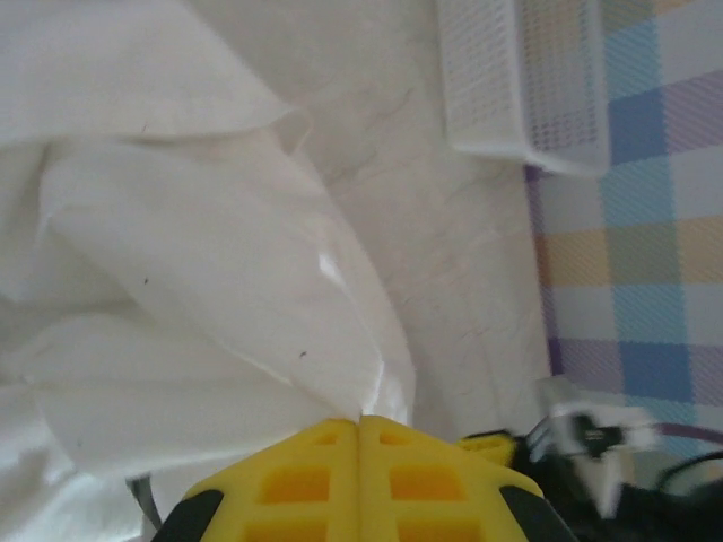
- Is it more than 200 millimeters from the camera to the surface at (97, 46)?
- yes
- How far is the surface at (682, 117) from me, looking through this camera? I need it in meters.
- approximately 0.559 meters
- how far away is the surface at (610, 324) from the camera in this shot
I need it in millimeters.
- approximately 670 millimeters
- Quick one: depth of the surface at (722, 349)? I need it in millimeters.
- approximately 582 millimeters
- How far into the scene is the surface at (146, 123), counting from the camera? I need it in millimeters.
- approximately 239 millimeters
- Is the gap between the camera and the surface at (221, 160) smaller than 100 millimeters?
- no
